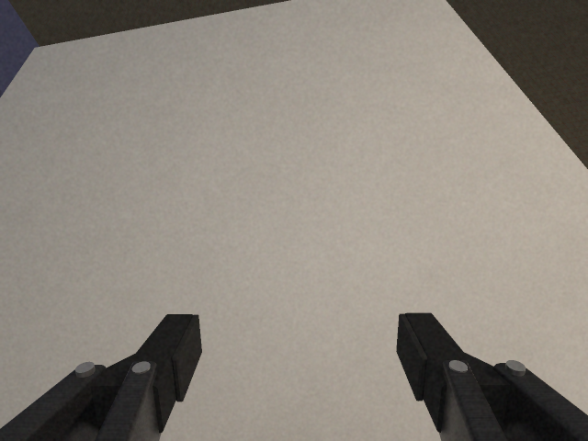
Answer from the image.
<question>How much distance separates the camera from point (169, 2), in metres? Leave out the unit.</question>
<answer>2.351</answer>
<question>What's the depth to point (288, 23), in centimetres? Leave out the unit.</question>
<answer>58.2</answer>
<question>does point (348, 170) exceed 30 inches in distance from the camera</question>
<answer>no</answer>
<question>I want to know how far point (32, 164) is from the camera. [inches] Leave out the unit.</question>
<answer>17.6</answer>
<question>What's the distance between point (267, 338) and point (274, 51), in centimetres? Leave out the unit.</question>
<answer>41.3</answer>
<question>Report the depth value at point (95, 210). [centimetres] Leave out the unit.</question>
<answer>38.5</answer>
